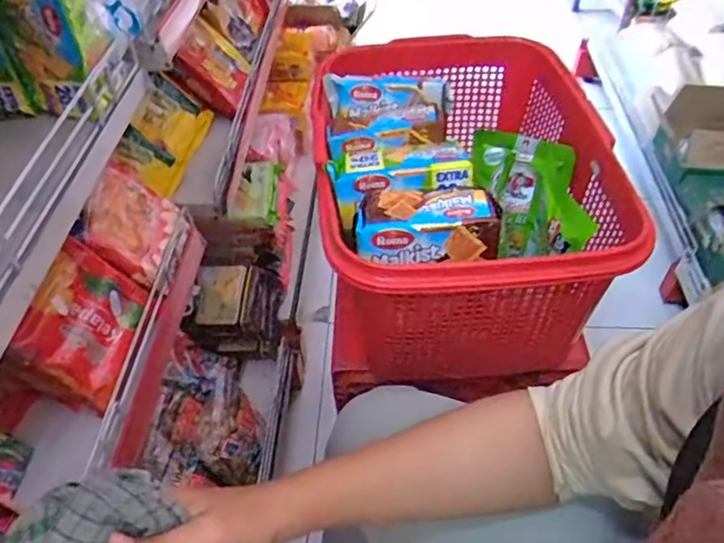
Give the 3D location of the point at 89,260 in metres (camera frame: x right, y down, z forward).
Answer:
(-0.300, -0.012, 0.632)

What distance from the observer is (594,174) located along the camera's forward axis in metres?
0.575

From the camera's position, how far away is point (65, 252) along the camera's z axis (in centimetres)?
61.1

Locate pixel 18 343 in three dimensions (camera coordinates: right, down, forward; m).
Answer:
(-0.324, 0.068, 0.542)

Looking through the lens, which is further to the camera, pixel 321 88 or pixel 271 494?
pixel 321 88

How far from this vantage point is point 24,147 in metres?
0.486

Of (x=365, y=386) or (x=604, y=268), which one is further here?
(x=365, y=386)

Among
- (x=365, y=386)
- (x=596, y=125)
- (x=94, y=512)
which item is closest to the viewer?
(x=94, y=512)

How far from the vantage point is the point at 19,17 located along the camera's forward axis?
1.601 feet

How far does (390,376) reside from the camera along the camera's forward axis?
25.68 inches

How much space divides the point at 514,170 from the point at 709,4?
4.325 ft

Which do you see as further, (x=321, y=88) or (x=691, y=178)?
(x=691, y=178)

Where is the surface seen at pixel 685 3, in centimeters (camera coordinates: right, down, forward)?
(89.4, -74.1, 158.6)

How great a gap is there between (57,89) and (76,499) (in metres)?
0.396

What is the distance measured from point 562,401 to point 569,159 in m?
0.288

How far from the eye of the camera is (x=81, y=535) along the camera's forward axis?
0.305 m

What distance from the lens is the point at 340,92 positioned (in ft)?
2.043

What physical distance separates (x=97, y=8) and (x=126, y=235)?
25.5 centimetres

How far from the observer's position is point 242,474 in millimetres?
795

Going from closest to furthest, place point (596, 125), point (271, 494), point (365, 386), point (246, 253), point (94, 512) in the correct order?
1. point (94, 512)
2. point (271, 494)
3. point (596, 125)
4. point (365, 386)
5. point (246, 253)

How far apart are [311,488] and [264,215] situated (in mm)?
659

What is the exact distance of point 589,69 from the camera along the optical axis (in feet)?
5.517

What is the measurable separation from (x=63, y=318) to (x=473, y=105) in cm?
58.2
